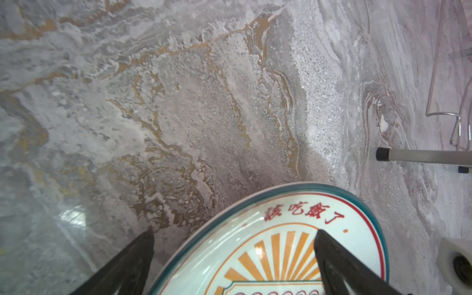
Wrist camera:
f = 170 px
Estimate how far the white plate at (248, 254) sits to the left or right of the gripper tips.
1.0 centimetres to the right
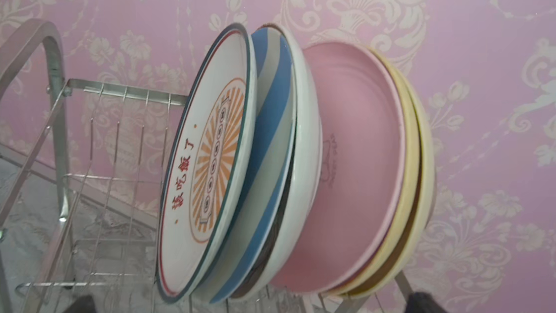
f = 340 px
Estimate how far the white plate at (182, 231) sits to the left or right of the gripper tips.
5.5 centimetres to the left
